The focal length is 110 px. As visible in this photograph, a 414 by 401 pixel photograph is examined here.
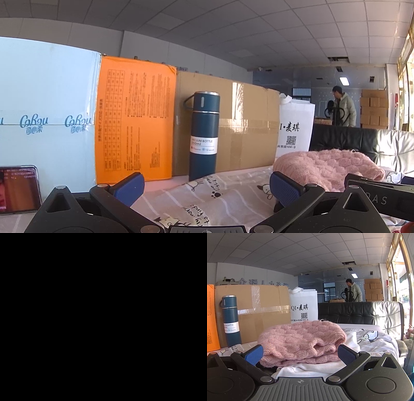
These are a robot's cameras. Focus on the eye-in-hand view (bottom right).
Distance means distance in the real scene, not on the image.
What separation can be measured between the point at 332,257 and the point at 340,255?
1.089 ft

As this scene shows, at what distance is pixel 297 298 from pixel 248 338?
39.3cm

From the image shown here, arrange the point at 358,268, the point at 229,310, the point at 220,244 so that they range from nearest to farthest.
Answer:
the point at 229,310 → the point at 220,244 → the point at 358,268

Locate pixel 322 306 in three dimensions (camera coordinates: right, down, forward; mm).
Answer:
(196, -173, 1899)

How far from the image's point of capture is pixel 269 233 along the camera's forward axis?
6.706 feet

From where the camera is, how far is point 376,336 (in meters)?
0.364

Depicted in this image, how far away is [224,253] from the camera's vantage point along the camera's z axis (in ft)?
7.466

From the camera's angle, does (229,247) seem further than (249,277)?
No

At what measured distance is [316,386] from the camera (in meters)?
0.052

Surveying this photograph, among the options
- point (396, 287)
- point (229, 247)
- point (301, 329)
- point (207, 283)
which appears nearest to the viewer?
point (301, 329)

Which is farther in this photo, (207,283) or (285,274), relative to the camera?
(285,274)

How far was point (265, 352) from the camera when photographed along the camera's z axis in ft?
0.655

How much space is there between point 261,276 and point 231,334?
15.219 ft

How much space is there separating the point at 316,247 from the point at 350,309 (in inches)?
96.13

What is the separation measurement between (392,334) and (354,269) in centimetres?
468.0

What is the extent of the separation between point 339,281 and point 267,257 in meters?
3.655

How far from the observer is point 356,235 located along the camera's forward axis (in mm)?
2211

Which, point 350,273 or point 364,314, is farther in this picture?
point 350,273

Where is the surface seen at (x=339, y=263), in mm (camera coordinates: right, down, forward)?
(1271, -2243, 4391)

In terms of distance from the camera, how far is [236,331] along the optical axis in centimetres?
37.6

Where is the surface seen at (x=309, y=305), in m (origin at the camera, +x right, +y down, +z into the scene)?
(-0.006, -0.076, 0.767)

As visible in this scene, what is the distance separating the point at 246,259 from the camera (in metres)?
3.140

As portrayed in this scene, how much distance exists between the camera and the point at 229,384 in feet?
0.138
